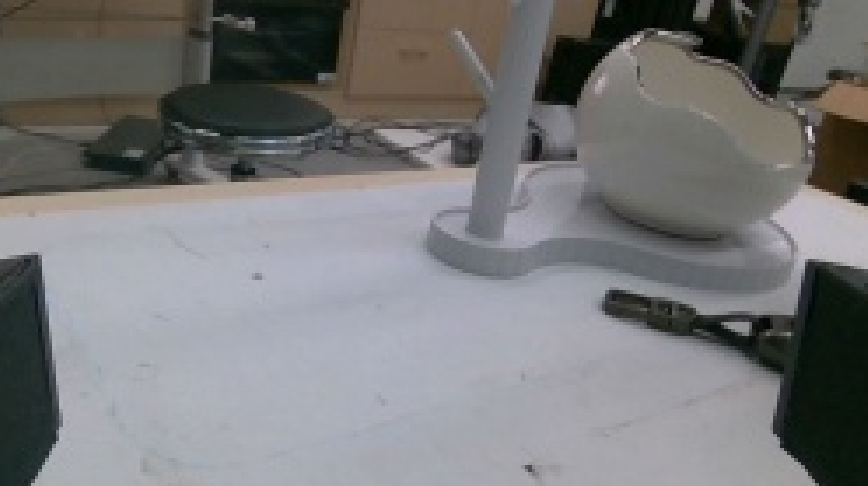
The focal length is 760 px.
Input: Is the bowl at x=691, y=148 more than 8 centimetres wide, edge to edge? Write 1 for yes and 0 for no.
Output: 1
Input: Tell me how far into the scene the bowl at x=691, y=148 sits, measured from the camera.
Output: around 15.8 inches
